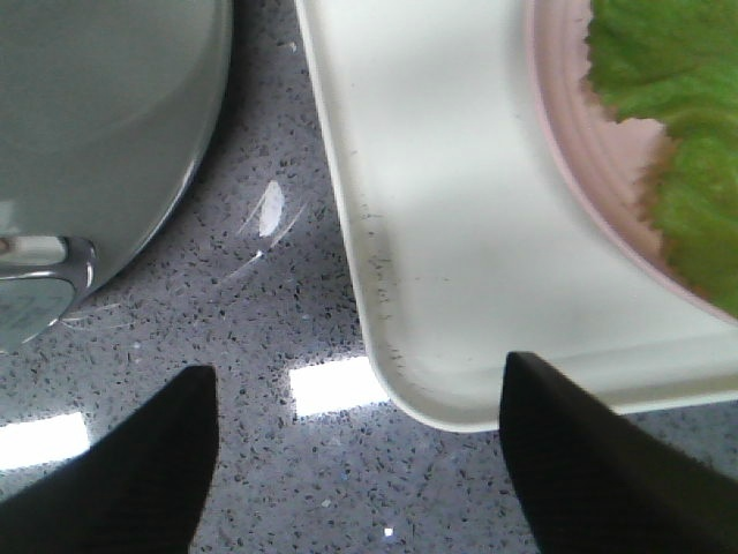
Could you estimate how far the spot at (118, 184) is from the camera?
0.207 meters
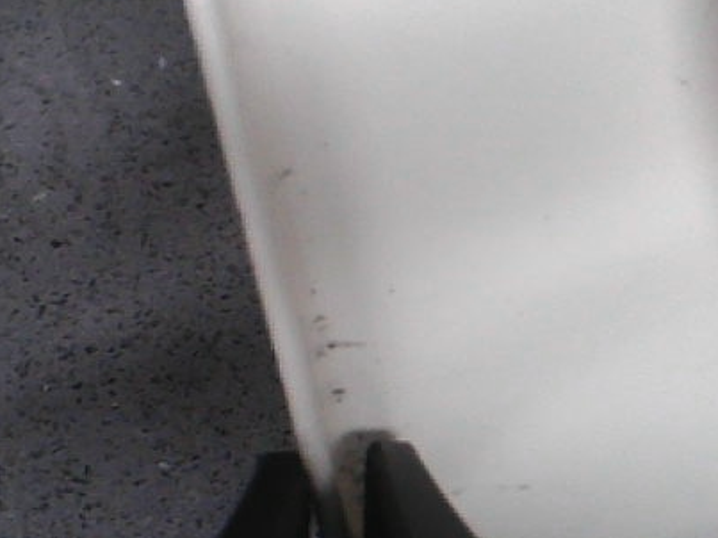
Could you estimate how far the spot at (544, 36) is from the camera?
0.127 meters
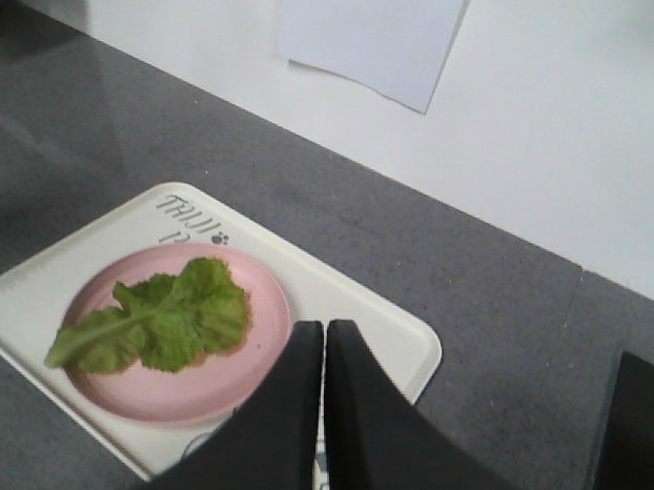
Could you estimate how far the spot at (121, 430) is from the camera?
0.421 meters
